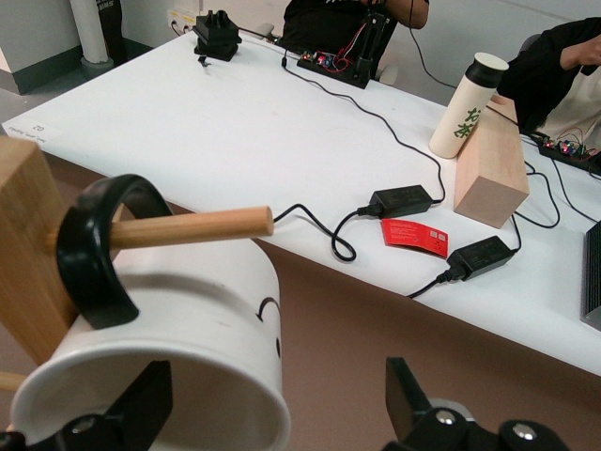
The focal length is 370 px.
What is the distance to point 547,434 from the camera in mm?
94

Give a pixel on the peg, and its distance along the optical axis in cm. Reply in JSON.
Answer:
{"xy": [193, 228], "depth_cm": 11.5}

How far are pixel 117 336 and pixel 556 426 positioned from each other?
1.753 feet

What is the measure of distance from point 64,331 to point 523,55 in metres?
1.364

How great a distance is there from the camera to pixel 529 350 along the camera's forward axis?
50.6cm

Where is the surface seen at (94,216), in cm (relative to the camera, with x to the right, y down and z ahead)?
(-6.7, -0.4, 11.6)

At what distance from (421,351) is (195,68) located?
0.792 metres

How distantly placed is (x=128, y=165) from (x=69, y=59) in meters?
1.821

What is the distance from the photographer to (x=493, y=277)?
60.4cm

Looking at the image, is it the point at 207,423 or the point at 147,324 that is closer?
the point at 147,324

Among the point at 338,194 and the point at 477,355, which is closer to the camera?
the point at 477,355

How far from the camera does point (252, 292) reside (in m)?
0.154

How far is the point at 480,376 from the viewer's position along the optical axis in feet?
1.529

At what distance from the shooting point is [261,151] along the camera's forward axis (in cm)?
70.3

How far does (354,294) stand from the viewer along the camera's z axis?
51.2 cm

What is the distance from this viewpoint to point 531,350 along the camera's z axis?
508mm

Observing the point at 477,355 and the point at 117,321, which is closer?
the point at 117,321

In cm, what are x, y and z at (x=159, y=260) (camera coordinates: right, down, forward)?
(-5.9, 1.3, 14.7)
